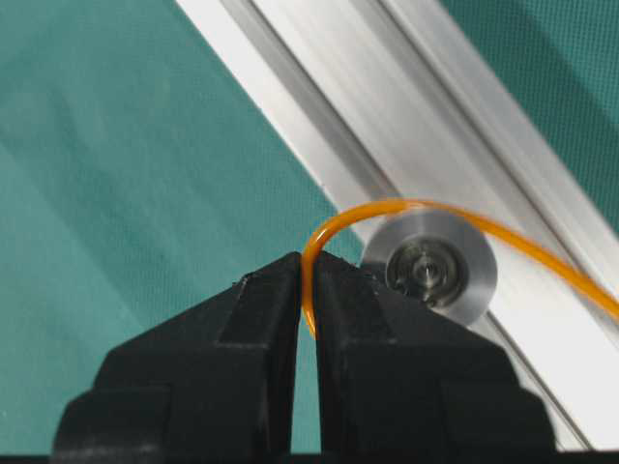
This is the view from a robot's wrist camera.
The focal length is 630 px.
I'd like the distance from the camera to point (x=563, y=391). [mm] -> 188mm
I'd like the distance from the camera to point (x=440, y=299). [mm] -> 148mm
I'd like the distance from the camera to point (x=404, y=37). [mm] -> 184mm
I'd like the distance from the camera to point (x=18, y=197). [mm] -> 243mm
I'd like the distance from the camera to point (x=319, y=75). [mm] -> 189mm
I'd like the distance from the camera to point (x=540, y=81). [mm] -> 200mm
